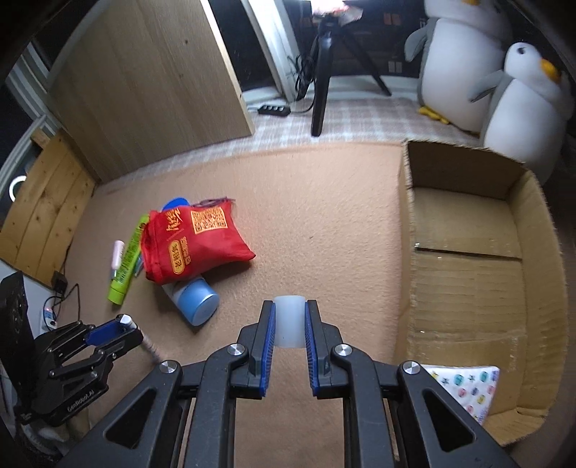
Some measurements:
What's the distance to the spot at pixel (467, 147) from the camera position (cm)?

Around 14.9 centimeters.

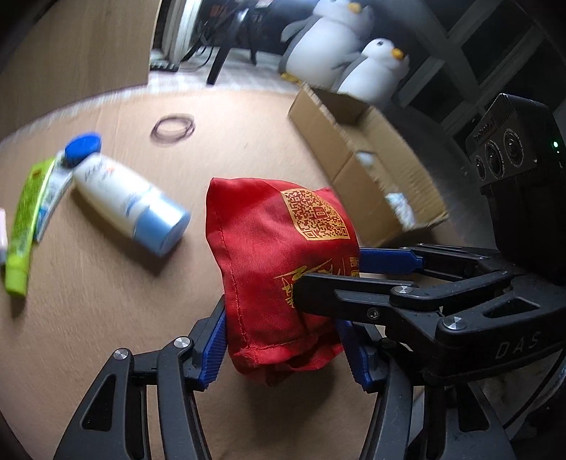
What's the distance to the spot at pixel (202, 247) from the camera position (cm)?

Around 18.0 centimeters.

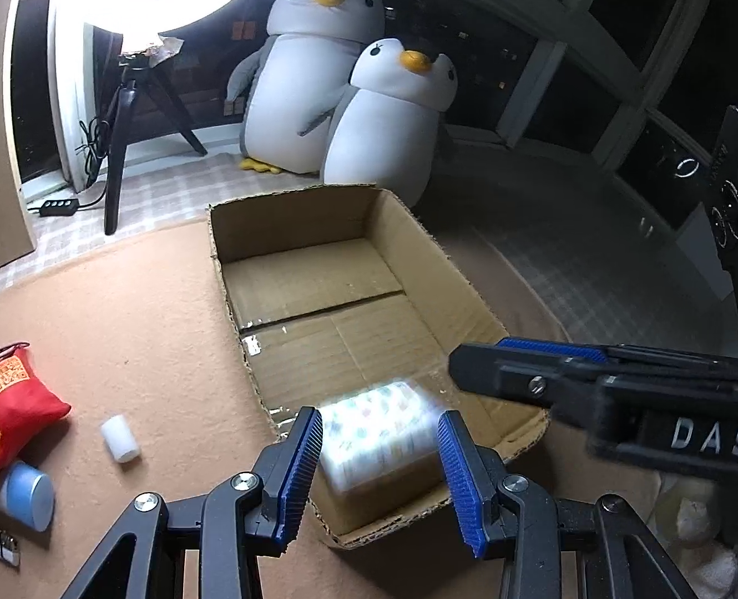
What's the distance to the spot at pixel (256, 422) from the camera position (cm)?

Around 21.4 centimeters.

